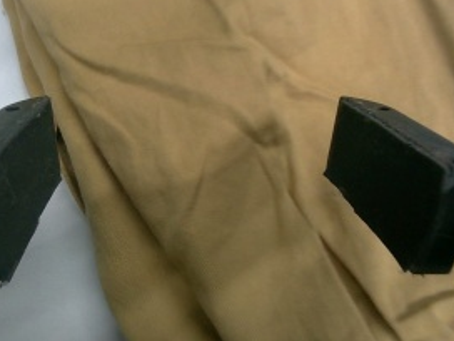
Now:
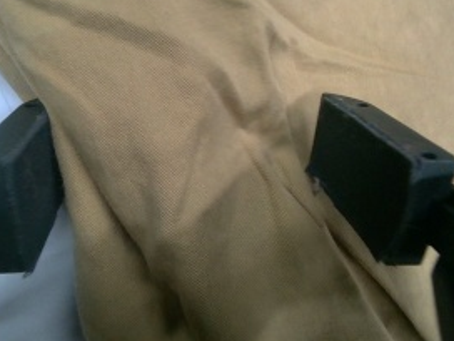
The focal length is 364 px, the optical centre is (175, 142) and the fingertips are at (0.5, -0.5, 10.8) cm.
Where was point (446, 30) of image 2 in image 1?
[394, 76]
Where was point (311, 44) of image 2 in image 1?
[298, 78]
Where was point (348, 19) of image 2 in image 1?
[325, 61]
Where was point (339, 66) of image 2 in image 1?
[319, 96]
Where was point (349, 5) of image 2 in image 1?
[326, 51]
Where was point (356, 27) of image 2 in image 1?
[330, 68]
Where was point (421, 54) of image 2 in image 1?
[377, 92]
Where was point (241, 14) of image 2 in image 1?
[239, 57]
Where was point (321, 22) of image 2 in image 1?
[305, 62]
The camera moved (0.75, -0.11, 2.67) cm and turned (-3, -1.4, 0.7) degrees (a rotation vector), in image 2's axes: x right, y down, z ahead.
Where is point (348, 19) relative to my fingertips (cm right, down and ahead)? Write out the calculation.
In image 1: (325, 61)
Lens distortion: small
Corrected for the turn = (325, 61) rotated by (3, 1.4, -0.7) degrees = (336, 38)
Parallax in y = 38 - 19 = 19 px
Pixels from centre = 38 - 142 = -104 px
Depth = (focal length · move down - pixels from centre · move ahead) / parallax = (364 · (-0.11) - (-104) · 2.67) / 19 = (-40.04 - (-277.68)) / 19 = 237.64 / 19 = 12.5 cm
Right of the camera = (x - centre x) · depth / focal length = (348 - 175) · 12.5 / 364 = 5.9 cm
Down from the camera = (y - centre y) · depth / focal length = (19 - 142) · 12.5 / 364 = -4.2 cm
From the fingertips = (right, down, depth) - fingertips = (5.9, -4.2, 12.5) - (0.5, -0.5, 10.8) = (5.4, -3.7, 1.7) cm
Between the fingers? no
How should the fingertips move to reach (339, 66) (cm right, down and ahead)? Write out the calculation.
In image 1: (319, 96)
Lens distortion: small
Corrected for the turn = (319, 96) rotated by (3, 1.4, -0.7) degrees = (330, 74)
Parallax in x = 330 - 339 = -9 px, too small to triangulate
Depth ≈ 12.1 cm
Right of the camera = (x - centre x) · depth / focal length = (339 - 175) · 12.1 / 364 = 5.5 cm
Down from the camera = (y - centre y) · depth / focal length = (66 - 142) · 12.1 / 364 = -2.5 cm
From the fingertips = (right, down, depth) - fingertips = (5.5, -2.5, 12.1) - (0.5, -0.5, 10.8) = (5.0, -2.0, 1.3) cm
Between the fingers? no
